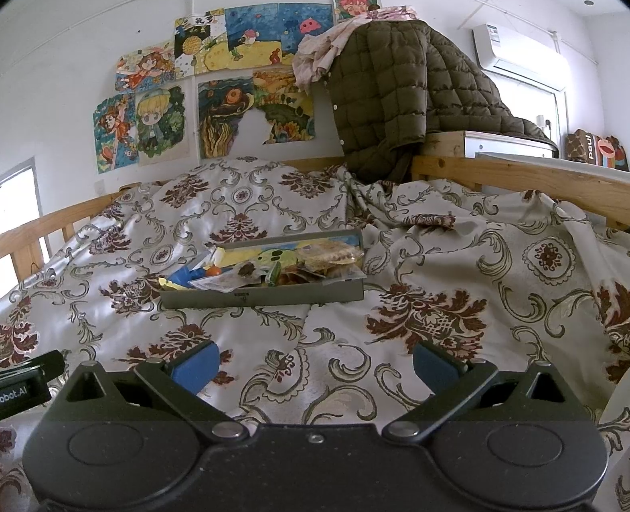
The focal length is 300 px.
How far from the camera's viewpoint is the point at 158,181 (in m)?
1.173

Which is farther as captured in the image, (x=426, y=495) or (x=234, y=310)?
(x=234, y=310)

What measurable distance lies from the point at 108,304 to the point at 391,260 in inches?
19.70

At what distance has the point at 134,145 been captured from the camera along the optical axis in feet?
3.827

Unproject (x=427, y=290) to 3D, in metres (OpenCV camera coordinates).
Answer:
(0.167, 0.050, 0.421)

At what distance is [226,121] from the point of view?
4.000ft

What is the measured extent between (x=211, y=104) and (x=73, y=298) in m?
1.084

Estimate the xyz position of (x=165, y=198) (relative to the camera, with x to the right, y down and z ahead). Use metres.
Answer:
(-0.471, -0.187, 0.856)

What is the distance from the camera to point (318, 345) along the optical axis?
12.54 inches

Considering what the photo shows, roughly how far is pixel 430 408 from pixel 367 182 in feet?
3.338

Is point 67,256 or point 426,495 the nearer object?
point 426,495

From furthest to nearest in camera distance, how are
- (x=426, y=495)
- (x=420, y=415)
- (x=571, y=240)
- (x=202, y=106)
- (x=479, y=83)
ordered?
(x=202, y=106)
(x=479, y=83)
(x=571, y=240)
(x=420, y=415)
(x=426, y=495)

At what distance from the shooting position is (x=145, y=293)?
1.655ft

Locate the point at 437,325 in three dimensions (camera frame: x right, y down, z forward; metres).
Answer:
(0.149, 0.084, 0.338)

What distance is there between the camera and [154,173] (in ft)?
4.024

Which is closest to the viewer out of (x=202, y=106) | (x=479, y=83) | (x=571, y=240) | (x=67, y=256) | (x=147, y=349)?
(x=571, y=240)

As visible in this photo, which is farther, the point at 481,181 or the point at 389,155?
the point at 389,155

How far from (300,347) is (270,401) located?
0.327ft

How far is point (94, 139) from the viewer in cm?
110.9

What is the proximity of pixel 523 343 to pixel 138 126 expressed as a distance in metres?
1.553

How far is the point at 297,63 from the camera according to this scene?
113.7 cm

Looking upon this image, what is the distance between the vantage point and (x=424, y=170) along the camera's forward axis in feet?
2.592

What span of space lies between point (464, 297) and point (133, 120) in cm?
148.5
